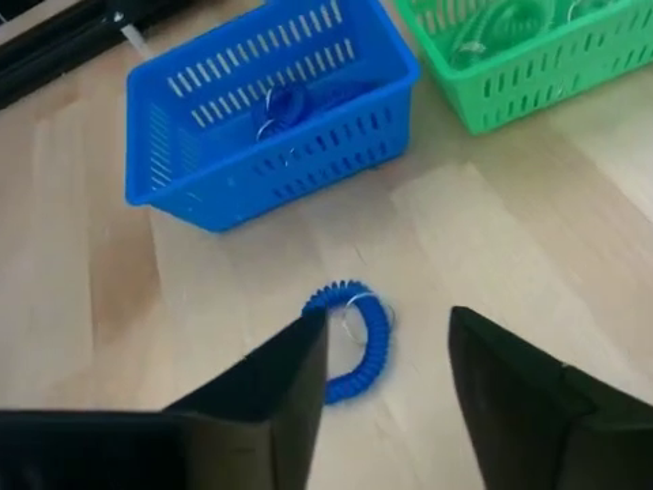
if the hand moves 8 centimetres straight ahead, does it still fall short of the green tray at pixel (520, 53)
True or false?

true

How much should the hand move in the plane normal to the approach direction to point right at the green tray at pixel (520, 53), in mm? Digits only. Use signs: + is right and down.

+62, -70

